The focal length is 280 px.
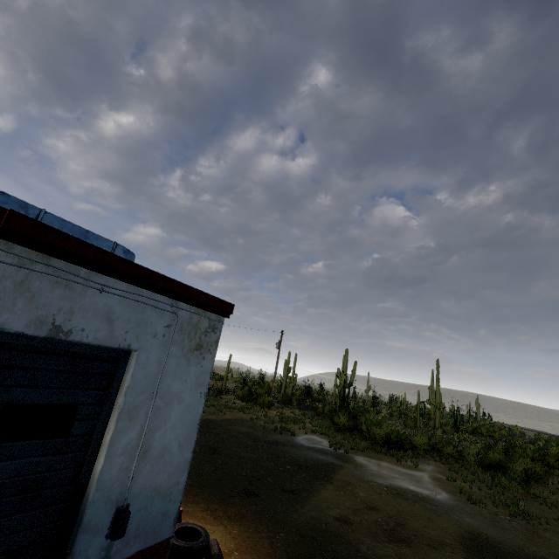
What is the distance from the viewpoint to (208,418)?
1823 cm

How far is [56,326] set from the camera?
9.53ft

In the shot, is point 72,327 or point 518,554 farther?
point 518,554

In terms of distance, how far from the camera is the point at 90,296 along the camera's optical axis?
10.4ft

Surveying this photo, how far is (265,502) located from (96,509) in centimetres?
622

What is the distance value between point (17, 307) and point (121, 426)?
5.92 feet

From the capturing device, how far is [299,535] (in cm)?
663

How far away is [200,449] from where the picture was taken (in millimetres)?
11422

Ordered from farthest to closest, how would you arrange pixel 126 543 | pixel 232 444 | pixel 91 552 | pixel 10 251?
pixel 232 444 > pixel 126 543 > pixel 91 552 > pixel 10 251

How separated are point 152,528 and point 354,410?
1390 inches

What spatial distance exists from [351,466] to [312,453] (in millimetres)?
2065

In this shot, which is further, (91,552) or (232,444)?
(232,444)

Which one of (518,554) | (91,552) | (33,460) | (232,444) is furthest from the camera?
(232,444)

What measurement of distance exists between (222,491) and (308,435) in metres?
13.3

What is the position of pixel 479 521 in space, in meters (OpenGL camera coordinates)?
(6.93, -8.38, -9.66)

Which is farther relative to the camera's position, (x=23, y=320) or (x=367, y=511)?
(x=367, y=511)

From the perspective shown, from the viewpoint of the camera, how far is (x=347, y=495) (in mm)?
9844

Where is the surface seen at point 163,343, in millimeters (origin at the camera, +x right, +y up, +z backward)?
(-1624, -901, -3922)

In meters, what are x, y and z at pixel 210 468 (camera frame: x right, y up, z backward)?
(-2.36, -6.43, -9.50)

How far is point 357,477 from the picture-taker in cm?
1216

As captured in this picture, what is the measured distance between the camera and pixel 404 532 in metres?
7.84

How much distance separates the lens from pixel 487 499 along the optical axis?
1275 cm

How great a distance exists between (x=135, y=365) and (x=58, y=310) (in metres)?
1.12
